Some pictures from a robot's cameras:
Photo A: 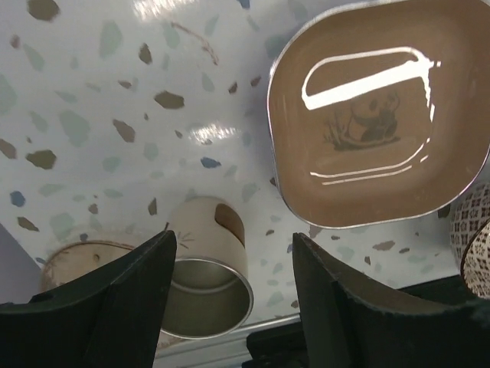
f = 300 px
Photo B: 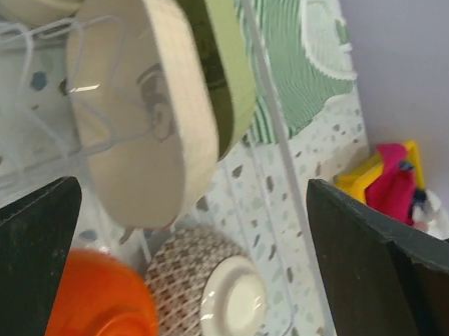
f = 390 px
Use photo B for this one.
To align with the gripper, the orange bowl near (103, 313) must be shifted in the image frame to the right.
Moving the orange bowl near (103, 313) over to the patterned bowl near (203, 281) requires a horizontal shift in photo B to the right.
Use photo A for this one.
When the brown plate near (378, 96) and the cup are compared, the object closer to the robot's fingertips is the cup.
